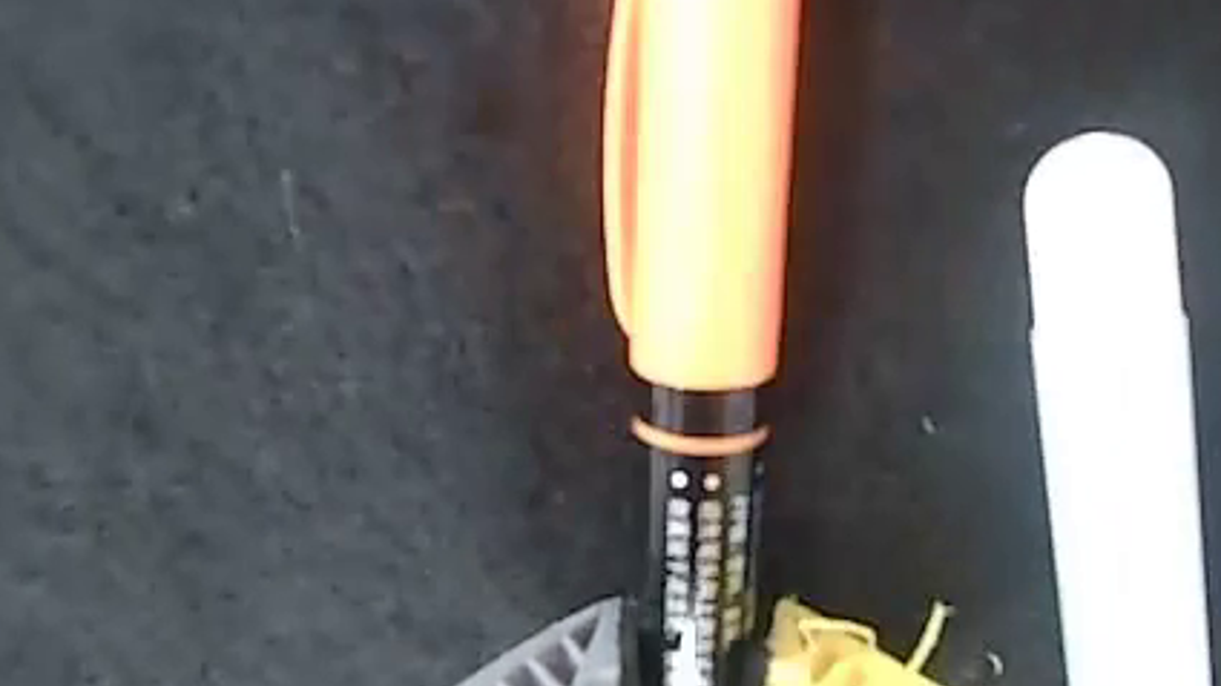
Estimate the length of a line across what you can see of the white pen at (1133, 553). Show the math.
True span: about 1.5 cm
Endpoints: (1053, 559), (1202, 549)
Apparent span = sqrt((1202 - 1053)^2 + (559 - 549)^2) = 149 px
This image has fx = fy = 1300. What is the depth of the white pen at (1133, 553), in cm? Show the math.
Depth = focal length * true span / apparent span = 1300 * 1.5 / 149 = 13.1 cm
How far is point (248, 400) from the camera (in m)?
0.13
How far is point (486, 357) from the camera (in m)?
0.13
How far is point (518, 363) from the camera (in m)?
0.13
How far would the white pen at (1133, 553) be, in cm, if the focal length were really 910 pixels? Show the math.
Depth = focal length * true span / apparent span = 910 * 1.5 / 149 = 9.2 cm
